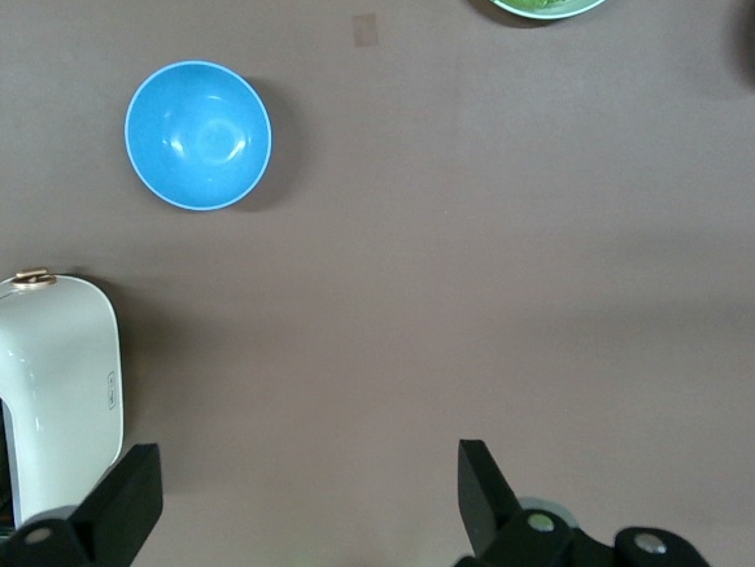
1. A hand reaching in from which edge of the photo is more likely to knock the blue bowl @ column 197, row 129, right or left?
left
2. To protect a centred gripper from the toaster @ column 23, row 352, on which side should a bumper pad go, right or left?
left
